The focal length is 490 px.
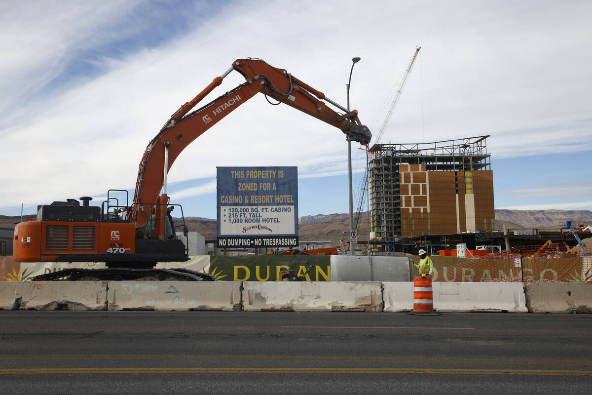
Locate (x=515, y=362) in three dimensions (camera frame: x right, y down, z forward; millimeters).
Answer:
(3233, 2426, 7223)

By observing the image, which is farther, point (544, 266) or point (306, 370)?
point (544, 266)

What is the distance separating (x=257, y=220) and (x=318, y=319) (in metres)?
19.8

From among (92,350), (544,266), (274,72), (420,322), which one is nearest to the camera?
(92,350)

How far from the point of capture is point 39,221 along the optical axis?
1434 centimetres

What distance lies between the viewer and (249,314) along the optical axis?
512 inches

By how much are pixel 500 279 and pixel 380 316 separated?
13.4 metres

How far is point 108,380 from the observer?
602cm

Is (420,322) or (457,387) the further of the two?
(420,322)

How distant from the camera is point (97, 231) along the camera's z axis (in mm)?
14805

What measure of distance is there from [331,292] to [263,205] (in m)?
17.7

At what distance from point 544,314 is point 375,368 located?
9.18 m

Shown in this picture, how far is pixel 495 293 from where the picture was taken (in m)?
14.3

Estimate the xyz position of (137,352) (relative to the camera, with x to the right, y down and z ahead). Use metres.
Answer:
(-2.49, 2.44, 7.73)

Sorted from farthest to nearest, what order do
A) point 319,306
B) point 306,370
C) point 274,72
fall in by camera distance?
point 274,72 → point 319,306 → point 306,370

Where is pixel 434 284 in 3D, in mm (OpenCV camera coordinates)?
(4056, 2538, 14359)

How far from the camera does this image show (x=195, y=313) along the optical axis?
43.4 ft

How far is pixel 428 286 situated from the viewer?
13344 millimetres

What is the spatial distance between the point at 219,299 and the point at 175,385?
823 centimetres

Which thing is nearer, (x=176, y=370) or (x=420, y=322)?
(x=176, y=370)

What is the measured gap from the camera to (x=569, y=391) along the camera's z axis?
18.6 ft

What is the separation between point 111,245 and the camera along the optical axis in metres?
14.9

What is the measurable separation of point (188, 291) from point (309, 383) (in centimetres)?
880
